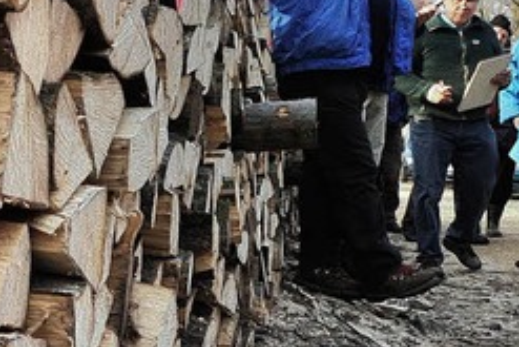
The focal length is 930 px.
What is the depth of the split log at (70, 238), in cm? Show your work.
Opposite edges: (95, 185), (95, 290)
Physical size ≈ 17.9 cm
Apparent size = 290 - 185 = 105 px
Distance = focal length * physical size / apparent size = 930 * 17.9 / 105 = 158.5 cm
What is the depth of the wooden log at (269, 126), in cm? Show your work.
Opposite edges: (232, 128), (317, 125)
Physical size ≈ 31.2 cm
Apparent size = sqrt((317 - 232)^2 + (128 - 125)^2) = 85 px
Distance = focal length * physical size / apparent size = 930 * 31.2 / 85 = 341.4 cm
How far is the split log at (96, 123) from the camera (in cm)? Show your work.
Opposite edges: (70, 74), (101, 172)
Physical size ≈ 19.0 cm
Apparent size = sqrt((101 - 70)^2 + (172 - 74)^2) = 103 px
Distance = focal length * physical size / apparent size = 930 * 19.0 / 103 = 171.6 cm
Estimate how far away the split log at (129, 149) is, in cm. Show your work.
Opposite edges: (152, 107), (121, 192)
Physical size ≈ 18.4 cm
Apparent size = sqrt((152 - 121)^2 + (192 - 107)^2) = 90 px
Distance = focal length * physical size / apparent size = 930 * 18.4 / 90 = 190.1 cm
